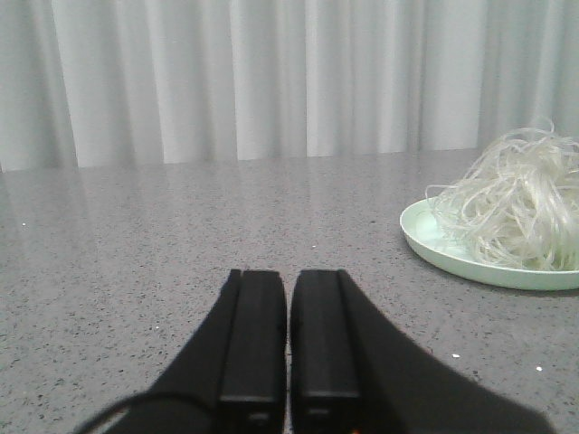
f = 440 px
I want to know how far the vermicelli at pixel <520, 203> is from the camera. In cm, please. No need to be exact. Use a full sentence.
The camera is separated from the vermicelli at pixel <520, 203> by 34 centimeters.
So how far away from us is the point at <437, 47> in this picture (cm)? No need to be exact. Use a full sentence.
The camera sees the point at <437, 47> at a depth of 77 centimeters.
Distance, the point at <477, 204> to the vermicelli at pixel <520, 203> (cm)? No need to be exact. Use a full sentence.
The actual distance between the point at <477, 204> and the vermicelli at pixel <520, 203> is close to 4 centimeters.
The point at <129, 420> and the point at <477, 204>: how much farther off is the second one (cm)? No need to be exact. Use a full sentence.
Measured from the camera, the point at <477, 204> sits behind the point at <129, 420> by 32 centimeters.
